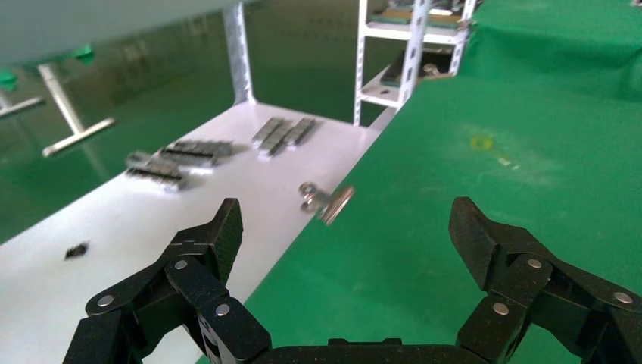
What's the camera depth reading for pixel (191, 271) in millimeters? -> ~104 millimetres
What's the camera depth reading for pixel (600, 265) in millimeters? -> ~359 millimetres
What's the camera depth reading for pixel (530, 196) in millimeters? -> ~442 millimetres
